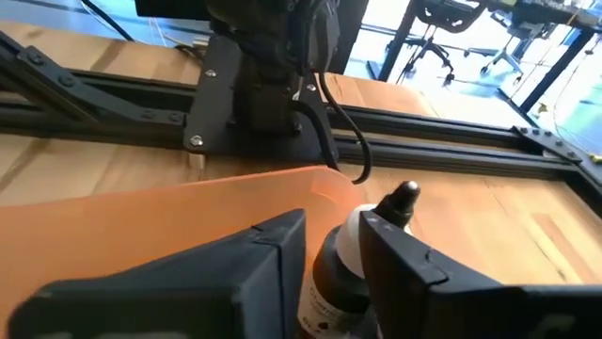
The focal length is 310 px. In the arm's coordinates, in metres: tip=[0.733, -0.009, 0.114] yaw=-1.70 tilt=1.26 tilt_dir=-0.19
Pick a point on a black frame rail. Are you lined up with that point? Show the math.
Black frame rail: at (78, 104)
Going straight down, the gripper lands at: (292, 336)
Error right in the image ≈ -0.168 m
Error up in the image ≈ 0.119 m
Image right, in the arm's axes = (cos(yaw), sin(yaw)) = (cos(-1.70), sin(-1.70)) = (-0.129, -0.992)
Image up, in the arm's axes = (-sin(yaw), cos(yaw)) = (0.992, -0.129)
Move = error right × image right + error up × image up = -0.168 × (-0.129, -0.992) + 0.119 × (0.992, -0.129) = (0.140, 0.151) m
Target = tip + move = (0.733, -0.009) + (0.140, 0.151) = (0.873, 0.142) m
Distance to move = √(0.140² + 0.151²) = 0.206 m
Lined up (within 0.02 m)? 0.206 ≥ 0.02, so no
